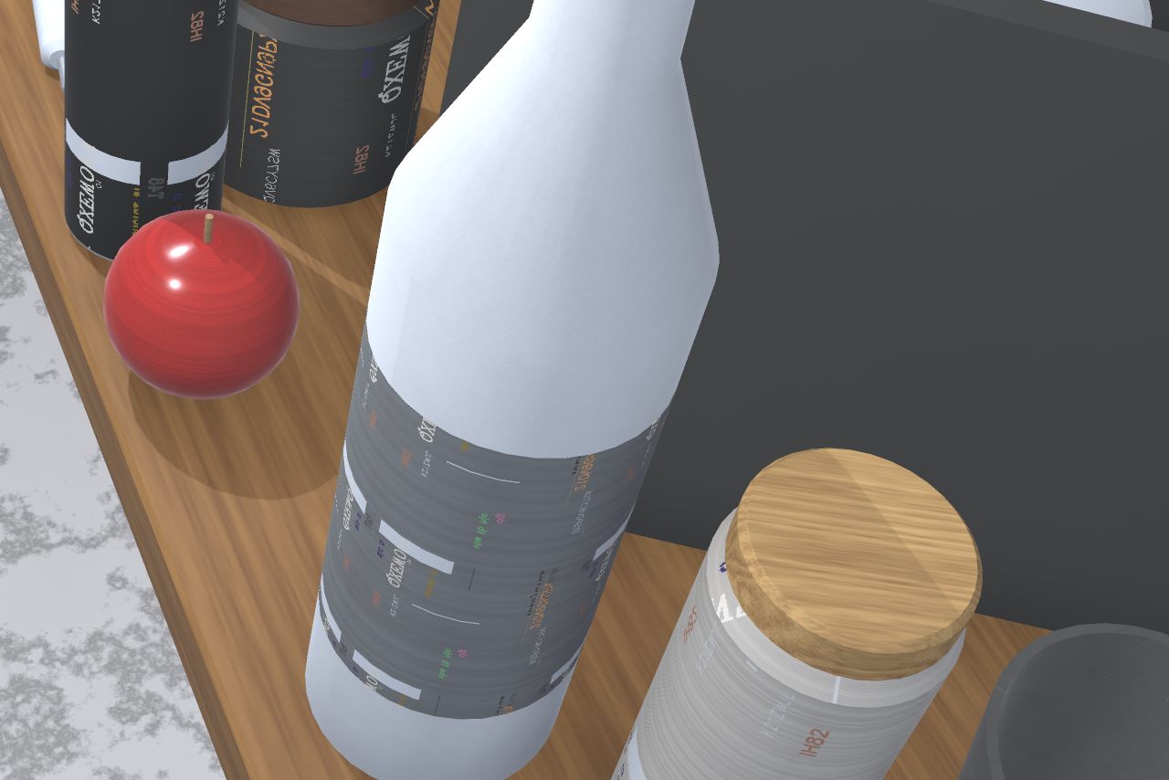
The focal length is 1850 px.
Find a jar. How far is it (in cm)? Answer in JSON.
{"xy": [811, 627], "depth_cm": 40.7}
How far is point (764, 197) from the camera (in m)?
0.493
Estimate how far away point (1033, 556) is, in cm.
58.4
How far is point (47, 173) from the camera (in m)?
0.655
